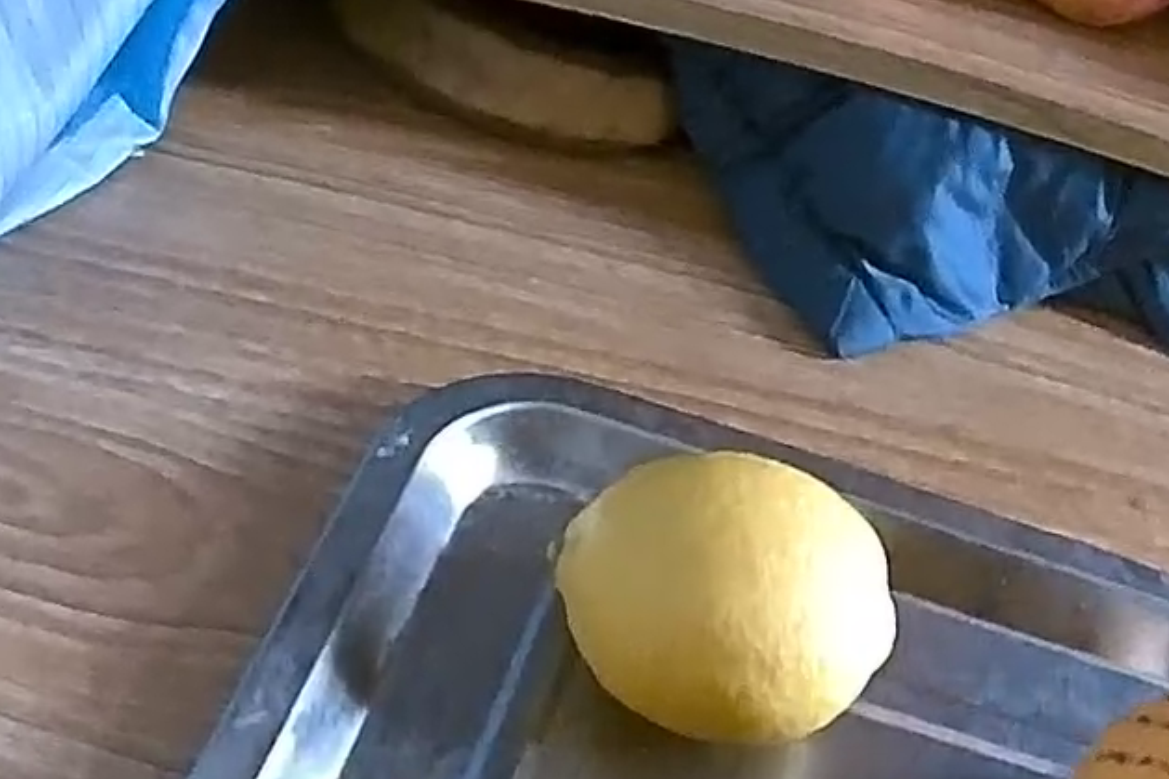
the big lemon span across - 60 mm.
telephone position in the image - Not in view.
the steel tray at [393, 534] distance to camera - 271 mm.
